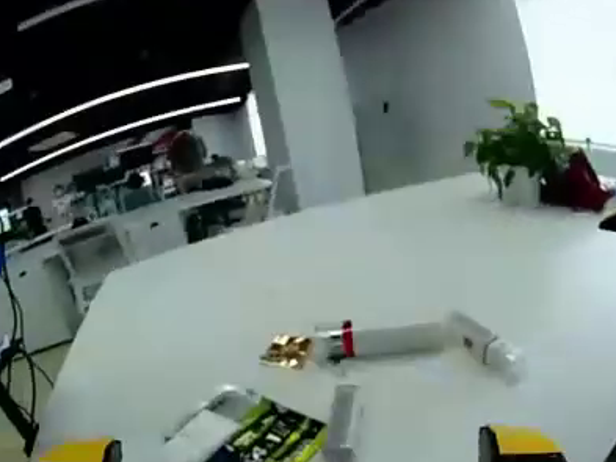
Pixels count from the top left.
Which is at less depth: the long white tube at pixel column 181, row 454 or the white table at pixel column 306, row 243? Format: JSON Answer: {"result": "long white tube"}
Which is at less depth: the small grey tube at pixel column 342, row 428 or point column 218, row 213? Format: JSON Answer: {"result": "small grey tube at pixel column 342, row 428"}
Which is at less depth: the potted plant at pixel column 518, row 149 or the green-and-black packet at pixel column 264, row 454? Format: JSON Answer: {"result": "green-and-black packet"}
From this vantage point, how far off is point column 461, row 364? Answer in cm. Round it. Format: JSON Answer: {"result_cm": 34}
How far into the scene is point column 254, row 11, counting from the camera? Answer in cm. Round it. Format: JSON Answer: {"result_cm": 268}
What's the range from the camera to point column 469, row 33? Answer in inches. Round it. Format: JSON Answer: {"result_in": 89}
